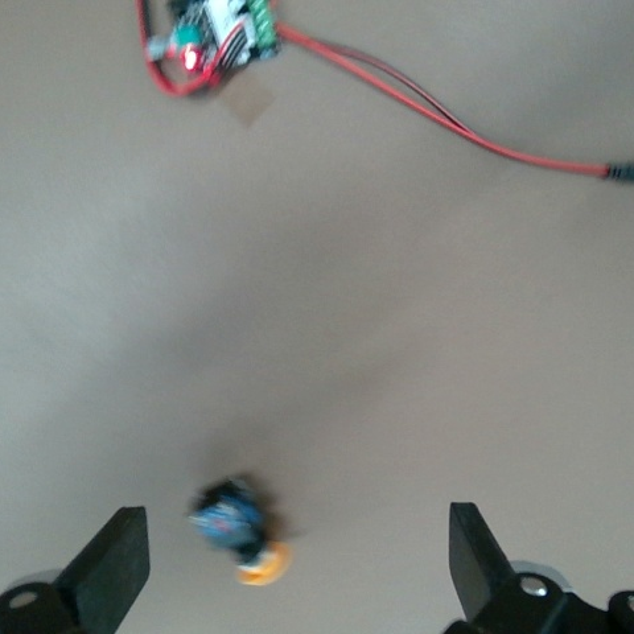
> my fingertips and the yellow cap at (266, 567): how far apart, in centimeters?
Approximately 25.6 cm.
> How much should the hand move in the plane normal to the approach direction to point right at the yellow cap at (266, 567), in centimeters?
In the end effector's frame, pointing the fingers straight at the yellow cap at (266, 567) calls for a shift of 4.2 cm to the left and 14.2 cm down.
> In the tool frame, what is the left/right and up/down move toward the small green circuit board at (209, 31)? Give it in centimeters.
It's 5.1 cm to the left and 19.7 cm up in the gripper's frame.
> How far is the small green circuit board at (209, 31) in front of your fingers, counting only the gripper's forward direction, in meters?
0.101 m in the pointing direction.
